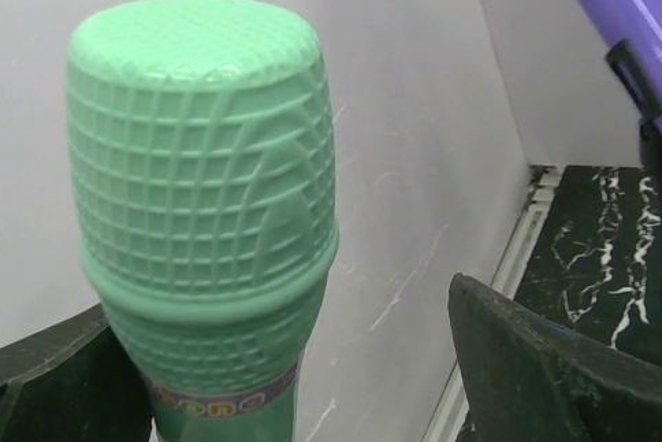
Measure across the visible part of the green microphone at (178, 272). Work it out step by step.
Actual size ~ 3.9 cm
Opposite edges: (87, 277), (331, 265)
Size in the image = sqrt((331 - 87)**2 + (277 - 265)**2) = 244 px
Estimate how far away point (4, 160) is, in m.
0.255
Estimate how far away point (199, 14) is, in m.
0.079
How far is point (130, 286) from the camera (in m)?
0.080
